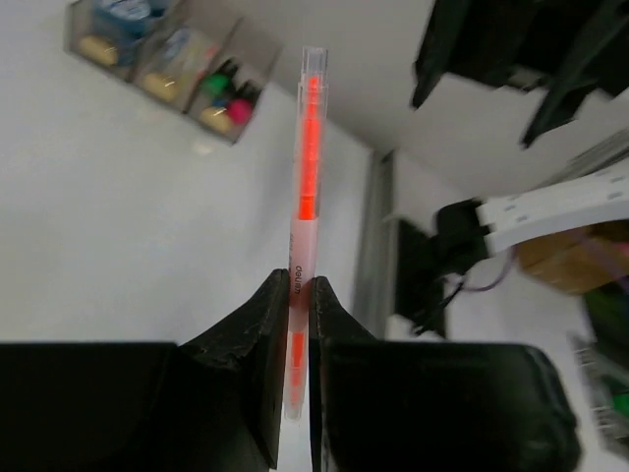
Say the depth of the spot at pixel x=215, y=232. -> Approx. 46.9 cm.
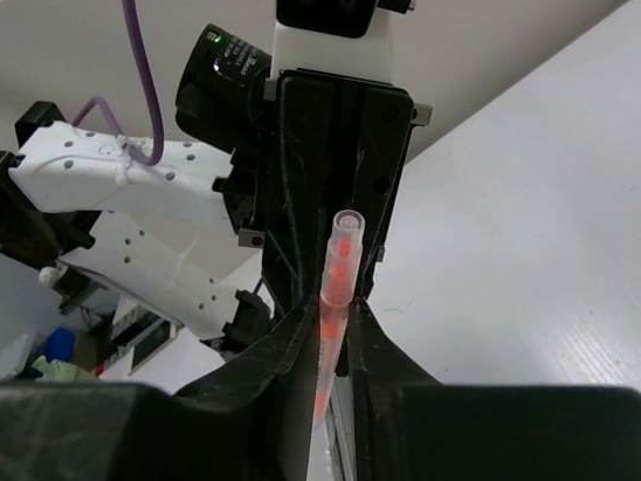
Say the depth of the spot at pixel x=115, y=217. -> Approx. 48.8 cm.
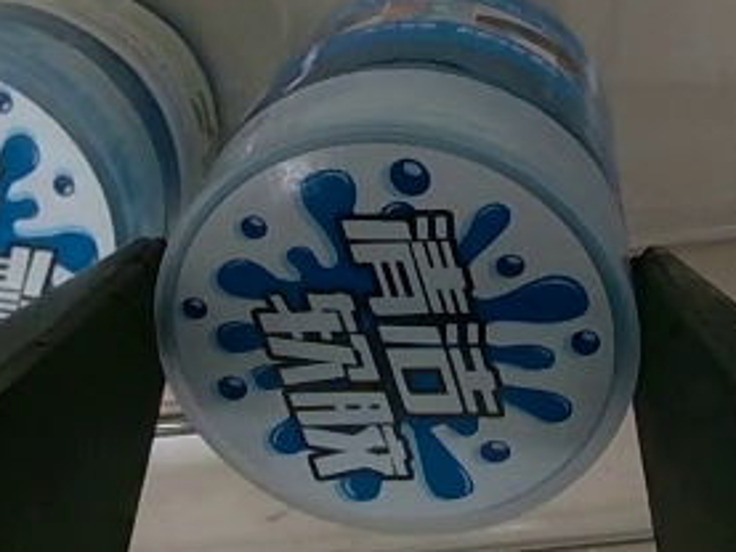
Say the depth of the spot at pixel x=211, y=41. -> Approx. 22.1 cm.
